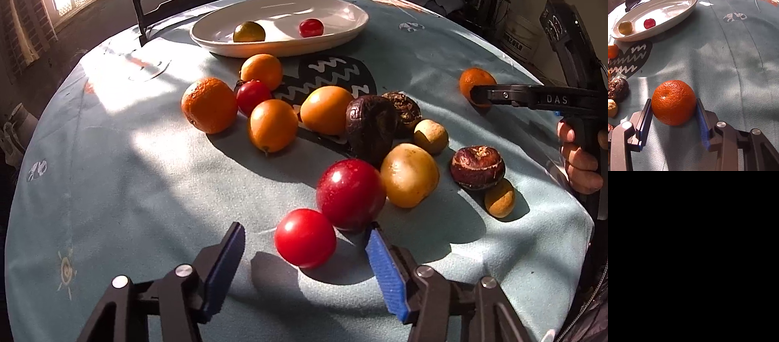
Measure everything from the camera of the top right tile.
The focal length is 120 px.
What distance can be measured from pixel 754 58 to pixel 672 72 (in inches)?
4.71

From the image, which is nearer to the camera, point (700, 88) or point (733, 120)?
point (733, 120)

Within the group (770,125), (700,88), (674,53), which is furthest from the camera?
(674,53)

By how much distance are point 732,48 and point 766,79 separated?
0.236 feet

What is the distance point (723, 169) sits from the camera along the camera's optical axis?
4.8 cm

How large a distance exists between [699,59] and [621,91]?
0.421ft

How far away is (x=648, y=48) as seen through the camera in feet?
0.719

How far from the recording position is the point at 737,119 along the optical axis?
0.380 ft

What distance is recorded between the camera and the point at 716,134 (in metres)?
0.077

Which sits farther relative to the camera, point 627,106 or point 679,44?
point 679,44

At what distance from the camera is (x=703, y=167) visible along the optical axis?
9.8 centimetres

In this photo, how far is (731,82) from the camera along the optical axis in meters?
0.141

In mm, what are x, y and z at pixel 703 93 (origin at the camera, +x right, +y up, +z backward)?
(12, -10, -144)

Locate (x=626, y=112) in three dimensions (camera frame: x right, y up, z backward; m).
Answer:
(-0.096, -0.042, -0.154)

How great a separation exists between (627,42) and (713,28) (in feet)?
0.689

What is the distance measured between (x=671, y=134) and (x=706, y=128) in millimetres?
62

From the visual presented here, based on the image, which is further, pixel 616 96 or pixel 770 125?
pixel 616 96

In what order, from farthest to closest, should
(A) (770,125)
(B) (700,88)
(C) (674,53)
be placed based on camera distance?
(C) (674,53) > (B) (700,88) > (A) (770,125)

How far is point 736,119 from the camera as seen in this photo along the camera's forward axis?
117mm

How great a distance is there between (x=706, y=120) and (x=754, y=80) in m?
0.084

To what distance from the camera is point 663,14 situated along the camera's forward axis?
290 mm

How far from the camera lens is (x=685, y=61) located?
180 mm

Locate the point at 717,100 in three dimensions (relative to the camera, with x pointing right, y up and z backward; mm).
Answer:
(27, -17, -134)
